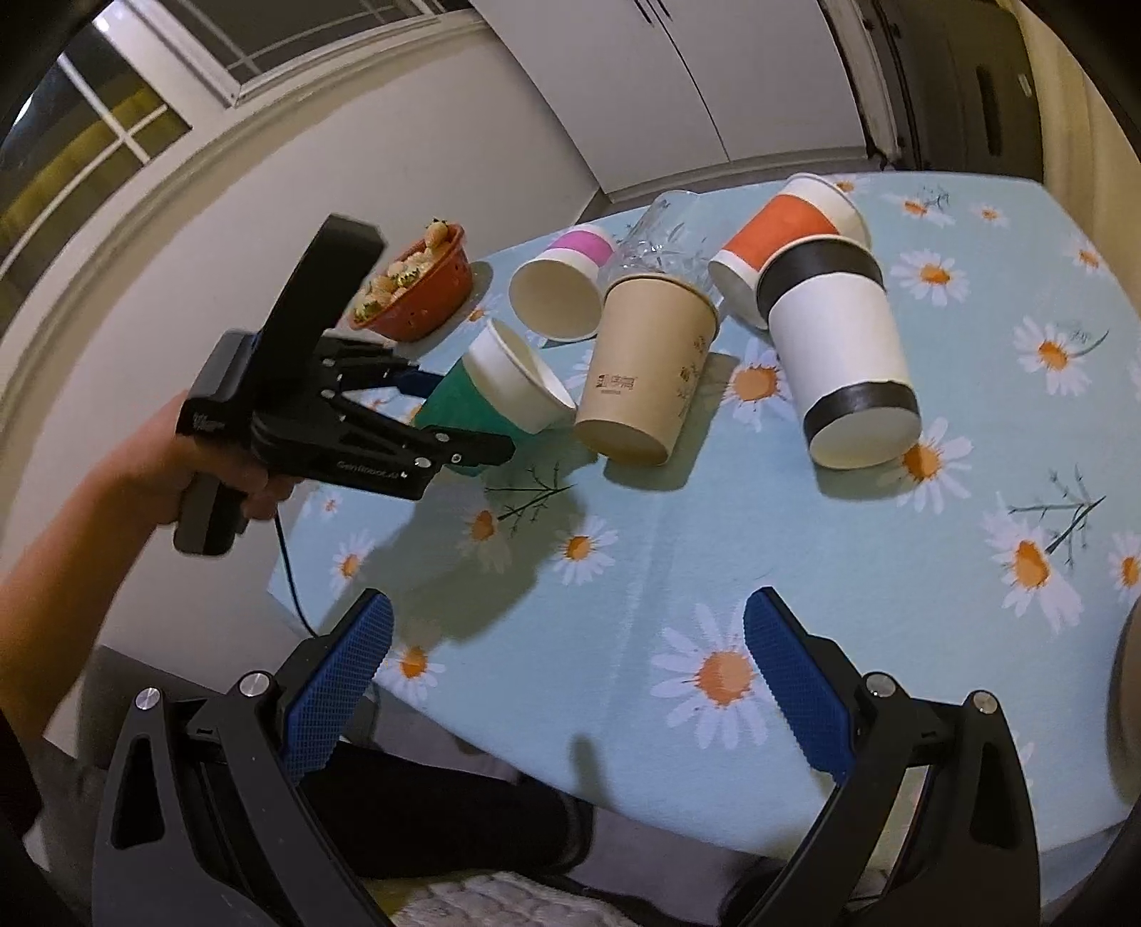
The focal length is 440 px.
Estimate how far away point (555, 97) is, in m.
1.096
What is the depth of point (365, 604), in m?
0.096
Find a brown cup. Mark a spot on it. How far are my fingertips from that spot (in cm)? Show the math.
Where the fingertips would meet: at (568, 594), depth: about 12.9 cm
Brown cup: at (659, 326), depth: about 20.3 cm
Forward = object depth - fingertip depth = 20.3 - 12.9 = 7.4 cm
Right of the fingertips: about 4.5 cm
Down from the fingertips: about -10.8 cm
Straight-line distance = sqrt(forward^2 + right^2 + down^2) = sqrt(7.4^2 + 4.5^2 + (-10.8)^2) = 13.8 cm
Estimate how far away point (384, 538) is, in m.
0.325
